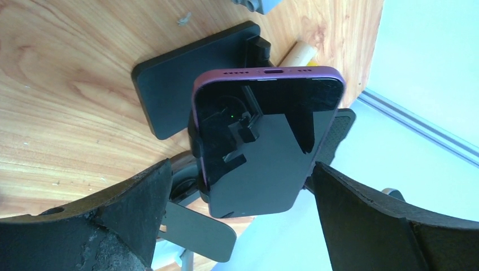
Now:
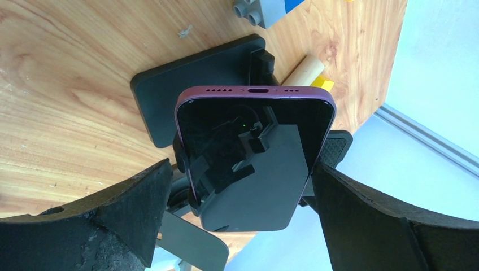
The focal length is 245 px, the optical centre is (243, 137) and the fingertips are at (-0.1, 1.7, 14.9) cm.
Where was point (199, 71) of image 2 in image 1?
[198, 59]
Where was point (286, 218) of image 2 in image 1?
[289, 201]
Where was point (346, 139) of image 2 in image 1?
[350, 116]
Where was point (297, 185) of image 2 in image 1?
[302, 170]
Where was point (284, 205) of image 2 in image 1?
[288, 189]
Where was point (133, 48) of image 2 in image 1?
[134, 37]
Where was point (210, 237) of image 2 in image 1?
[217, 224]
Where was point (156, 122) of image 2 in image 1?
[157, 113]
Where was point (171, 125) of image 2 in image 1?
[174, 114]
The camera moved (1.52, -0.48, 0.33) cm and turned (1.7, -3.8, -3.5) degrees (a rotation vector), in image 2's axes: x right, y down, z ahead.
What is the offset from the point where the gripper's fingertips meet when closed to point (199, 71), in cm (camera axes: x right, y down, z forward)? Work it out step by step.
In image 1: (198, 59)
Lens distortion: small
With the camera's turn undone = (198, 59) rotated by (-1.7, 3.8, 3.5) degrees = (219, 66)
Disparity in x = 219 − 199 = 20 px
Pixels from centre = 219 − 243 = -24 px
Depth = (focal length × move right − pixels from centre × move ahead) / disparity = (245 × 1.52 − (-24) × 0.33) / 20 = (372.4 − (-7.92)) / 20 = 380.32 / 20 = 19.0 cm
Right of the camera = (x − centre x) × depth / focal length = (199 − 243) × 19.0 / 245 = -3.4 cm
Down from the camera = (y − centre y) × depth / focal length = (71 − 137) × 19.0 / 245 = -5.1 cm
Offset = (right, down, depth) − fingertips = (-3.4, -5.1, 19.0) − (-0.1, 1.7, 14.9) = (-3.3, -6.8, 4.1) cm
Would the fingertips close on that exact spot? no
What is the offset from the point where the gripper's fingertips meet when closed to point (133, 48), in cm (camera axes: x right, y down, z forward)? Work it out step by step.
In image 1: (134, 37)
Lens distortion: small
With the camera's turn undone = (134, 37) rotated by (-1.7, 3.8, 3.5) degrees = (160, 42)
Disparity in x = 160 − 133 = 27 px
Pixels from centre = 160 − 243 = -83 px
Depth = (focal length × move right − pixels from centre × move ahead) / disparity = (245 × 1.52 − (-83) × 0.33) / 27 = (372.4 − (-27.39)) / 27 = 399.79 / 27 = 14.8 cm
Right of the camera = (x − centre x) × depth / focal length = (133 − 243) × 14.8 / 245 = -6.6 cm
Down from the camera = (y − centre y) × depth / focal length = (48 − 137) × 14.8 / 245 = -5.4 cm
Offset = (right, down, depth) − fingertips = (-6.6, -5.4, 14.8) − (-0.1, 1.7, 14.9) = (-6.5, -7.1, -0.1) cm
Would the fingertips close on that exact spot? no
